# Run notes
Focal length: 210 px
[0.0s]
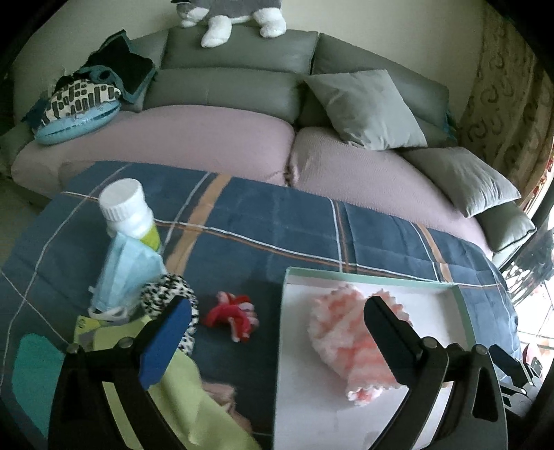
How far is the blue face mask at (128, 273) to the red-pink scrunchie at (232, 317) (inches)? Measured point to point, the blue face mask at (128, 273) and the red-pink scrunchie at (232, 317) are 4.5 inches apart.
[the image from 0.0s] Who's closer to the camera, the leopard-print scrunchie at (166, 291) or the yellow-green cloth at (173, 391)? Between the leopard-print scrunchie at (166, 291) and the yellow-green cloth at (173, 391), the one closer to the camera is the yellow-green cloth.
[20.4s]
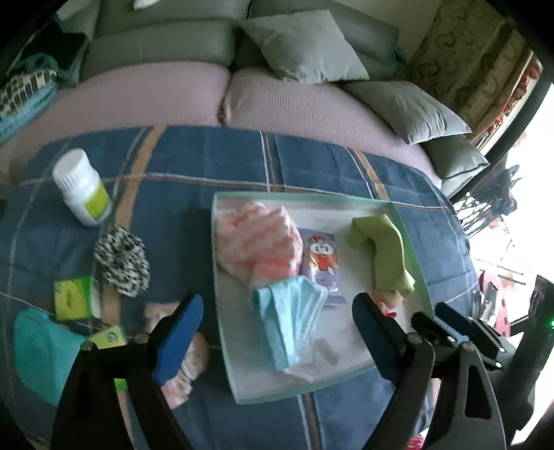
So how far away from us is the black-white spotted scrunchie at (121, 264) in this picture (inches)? The distance between the camera and the black-white spotted scrunchie at (121, 264) comes out to 6.8 inches.
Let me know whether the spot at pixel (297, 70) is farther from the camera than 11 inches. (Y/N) Y
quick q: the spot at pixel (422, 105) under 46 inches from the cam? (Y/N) Y
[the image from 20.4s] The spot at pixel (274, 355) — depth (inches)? From the lens, the spot at pixel (274, 355) is about 6.9 inches away.
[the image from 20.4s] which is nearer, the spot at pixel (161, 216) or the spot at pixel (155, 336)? Of the spot at pixel (161, 216) and the spot at pixel (155, 336), the camera is closer to the spot at pixel (155, 336).
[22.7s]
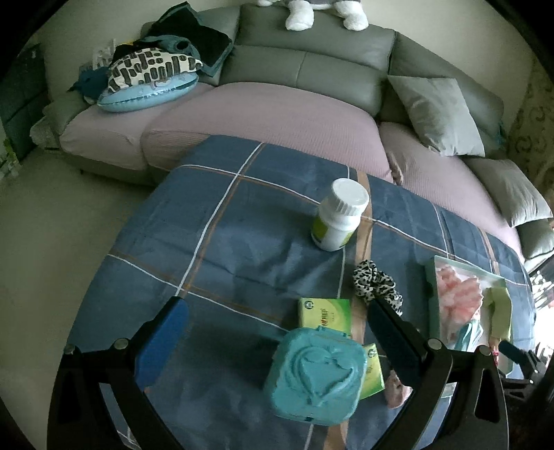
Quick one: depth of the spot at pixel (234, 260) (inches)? In camera coordinates, the spot at pixel (234, 260) has a depth of 10.9 inches.
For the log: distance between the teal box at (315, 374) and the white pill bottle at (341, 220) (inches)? From the teal box at (315, 374) to the white pill bottle at (341, 220) it is 7.0 inches.
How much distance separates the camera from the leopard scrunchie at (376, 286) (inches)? Looking through the camera, the leopard scrunchie at (376, 286) is about 10.1 inches away.
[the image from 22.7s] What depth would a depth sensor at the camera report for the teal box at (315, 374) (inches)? Measured from the camera, the teal box at (315, 374) is 5.5 inches away.
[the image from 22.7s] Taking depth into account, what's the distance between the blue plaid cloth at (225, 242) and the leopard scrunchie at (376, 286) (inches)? The segment joining the blue plaid cloth at (225, 242) and the leopard scrunchie at (376, 286) has a length of 8.4 inches.
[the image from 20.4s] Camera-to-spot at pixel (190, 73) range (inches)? The estimated depth of the spot at pixel (190, 73) from the camera is 20.0 inches.
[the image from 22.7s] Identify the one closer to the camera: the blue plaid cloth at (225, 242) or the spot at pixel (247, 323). Comparing how far the blue plaid cloth at (225, 242) and the spot at pixel (247, 323) are from the camera, the nearer is the spot at pixel (247, 323).
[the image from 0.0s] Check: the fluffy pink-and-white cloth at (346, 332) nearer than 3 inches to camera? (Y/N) N
